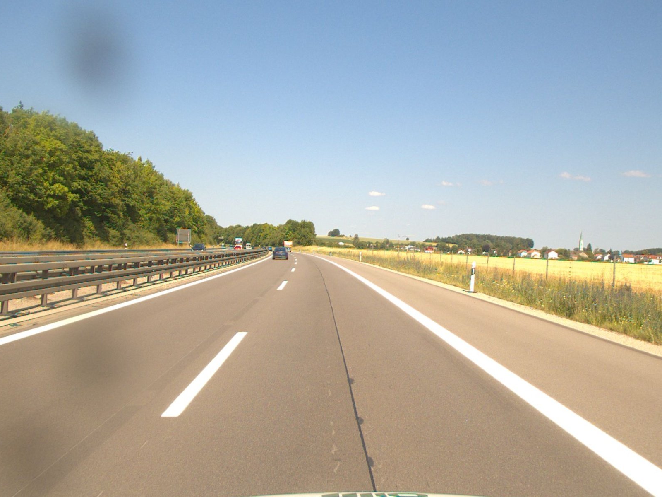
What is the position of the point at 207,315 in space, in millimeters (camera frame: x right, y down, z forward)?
(-2659, 1389, 14472)

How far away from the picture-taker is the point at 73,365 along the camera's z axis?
853cm

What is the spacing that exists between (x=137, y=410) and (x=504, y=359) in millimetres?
5115

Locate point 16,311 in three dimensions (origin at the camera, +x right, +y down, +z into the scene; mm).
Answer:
(-6732, 1282, 14389)

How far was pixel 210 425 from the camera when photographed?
5776mm

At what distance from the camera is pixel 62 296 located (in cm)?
1825

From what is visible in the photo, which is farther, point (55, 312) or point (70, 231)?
point (70, 231)

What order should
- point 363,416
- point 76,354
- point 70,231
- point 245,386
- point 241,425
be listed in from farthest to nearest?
point 70,231, point 76,354, point 245,386, point 363,416, point 241,425

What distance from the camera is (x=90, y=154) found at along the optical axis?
7694 centimetres

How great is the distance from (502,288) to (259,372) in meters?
17.7

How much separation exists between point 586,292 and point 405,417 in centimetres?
1254

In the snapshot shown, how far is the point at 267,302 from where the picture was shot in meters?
17.9

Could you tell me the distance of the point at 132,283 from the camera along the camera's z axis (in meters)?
24.7

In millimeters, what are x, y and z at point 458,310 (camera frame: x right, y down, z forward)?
(3101, 1437, 16267)

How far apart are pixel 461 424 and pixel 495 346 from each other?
15.5 feet

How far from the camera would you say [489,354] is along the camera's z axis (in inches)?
379

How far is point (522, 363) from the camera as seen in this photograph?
886 cm

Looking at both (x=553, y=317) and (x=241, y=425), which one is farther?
(x=553, y=317)

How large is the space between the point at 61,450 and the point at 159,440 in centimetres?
72

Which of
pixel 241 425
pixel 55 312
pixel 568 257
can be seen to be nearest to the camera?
pixel 241 425

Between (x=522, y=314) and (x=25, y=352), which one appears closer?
(x=25, y=352)

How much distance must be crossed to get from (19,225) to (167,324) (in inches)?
1905

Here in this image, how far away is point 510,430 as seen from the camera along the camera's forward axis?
18.6 ft
